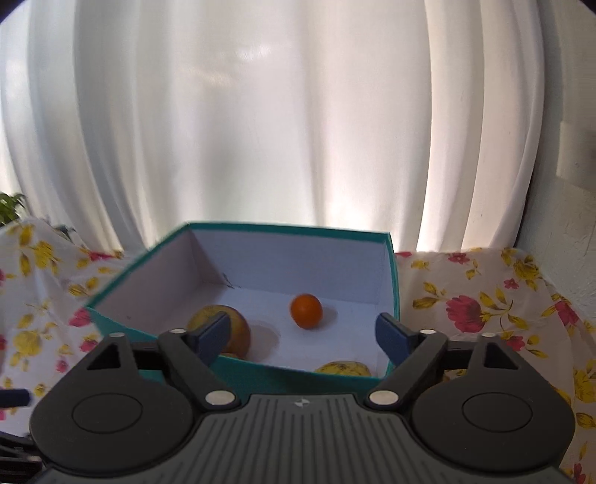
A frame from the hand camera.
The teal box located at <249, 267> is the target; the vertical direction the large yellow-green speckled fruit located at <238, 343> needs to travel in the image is up.
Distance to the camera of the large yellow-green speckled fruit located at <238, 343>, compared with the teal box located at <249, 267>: closer.
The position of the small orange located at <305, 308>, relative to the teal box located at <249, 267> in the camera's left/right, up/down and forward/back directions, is 3.1 in right, 1.7 in down and 2.6 in back.
